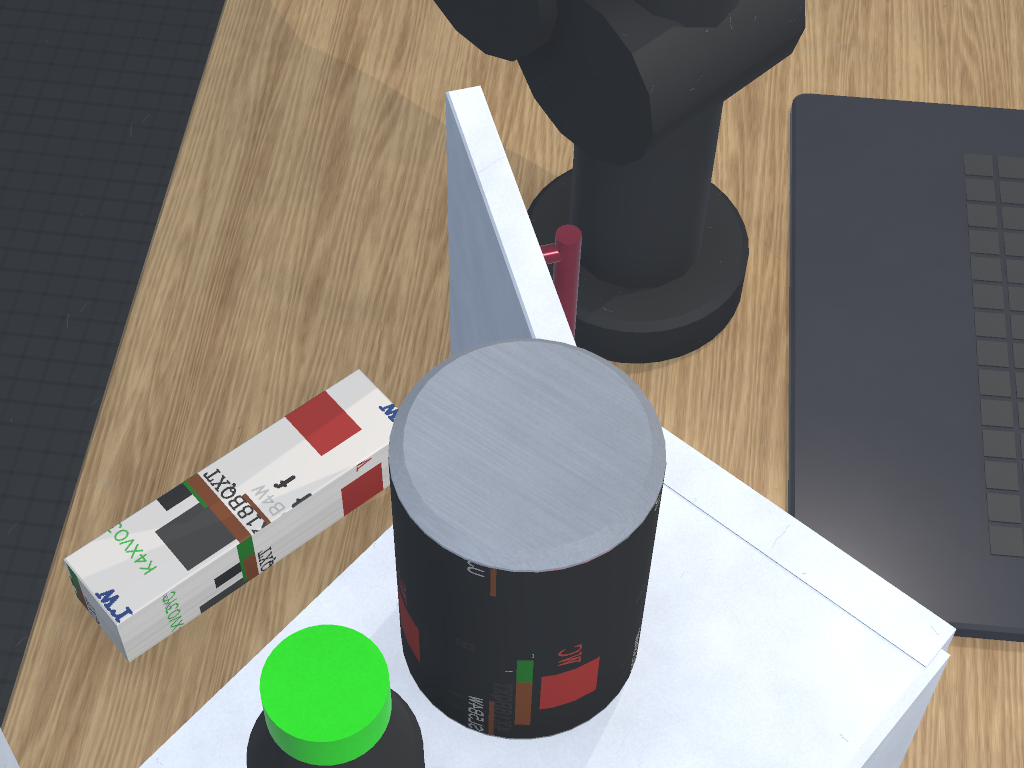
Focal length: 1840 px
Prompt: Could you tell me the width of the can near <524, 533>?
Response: 0.070 m.

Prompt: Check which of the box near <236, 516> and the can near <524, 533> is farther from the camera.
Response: The box.

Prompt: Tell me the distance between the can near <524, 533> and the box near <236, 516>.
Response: 0.420 m.

